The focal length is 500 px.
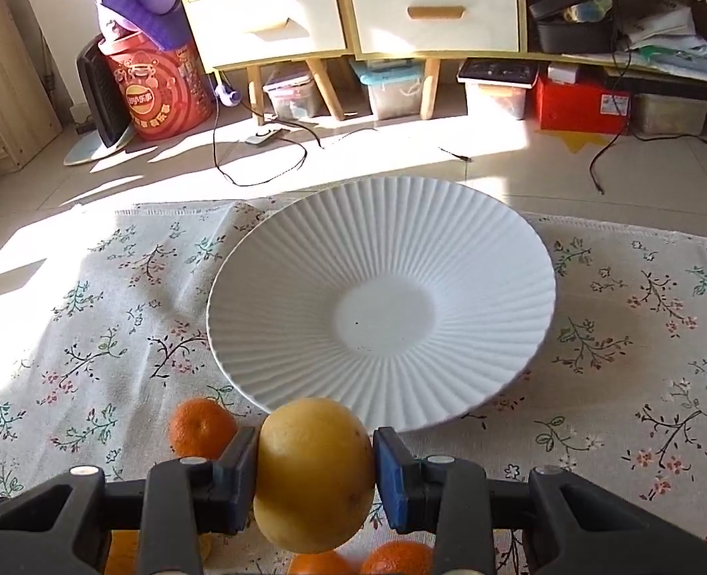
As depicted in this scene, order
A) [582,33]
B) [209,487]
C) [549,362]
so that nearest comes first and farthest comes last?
[209,487]
[549,362]
[582,33]

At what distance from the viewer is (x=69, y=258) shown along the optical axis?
1.368ft

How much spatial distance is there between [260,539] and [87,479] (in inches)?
6.85

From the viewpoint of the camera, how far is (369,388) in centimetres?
26.1

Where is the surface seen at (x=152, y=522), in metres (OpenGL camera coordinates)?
(-0.031, -0.036, -0.067)

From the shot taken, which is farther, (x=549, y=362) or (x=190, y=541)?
(x=549, y=362)

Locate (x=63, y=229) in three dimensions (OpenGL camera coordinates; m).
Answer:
(-0.724, 0.158, -1.097)

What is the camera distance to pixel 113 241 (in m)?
0.42

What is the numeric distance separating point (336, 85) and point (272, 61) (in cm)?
18.1

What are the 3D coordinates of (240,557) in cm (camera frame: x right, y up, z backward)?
(-5.5, -13.5, -21.9)

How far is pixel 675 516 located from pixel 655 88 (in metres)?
1.07

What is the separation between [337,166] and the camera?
1.06m

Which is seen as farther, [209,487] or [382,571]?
[382,571]

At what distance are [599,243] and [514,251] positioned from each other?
9.6cm

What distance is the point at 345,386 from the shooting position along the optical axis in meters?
0.26

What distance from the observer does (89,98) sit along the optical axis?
1.17 m

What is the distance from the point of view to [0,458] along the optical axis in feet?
0.87

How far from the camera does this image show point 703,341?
0.27 metres

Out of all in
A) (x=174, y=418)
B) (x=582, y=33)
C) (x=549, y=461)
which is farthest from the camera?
(x=582, y=33)

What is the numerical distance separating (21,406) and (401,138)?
0.99 meters

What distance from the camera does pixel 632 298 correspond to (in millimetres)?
300

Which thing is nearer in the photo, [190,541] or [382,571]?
[190,541]

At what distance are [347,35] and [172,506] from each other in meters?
1.12
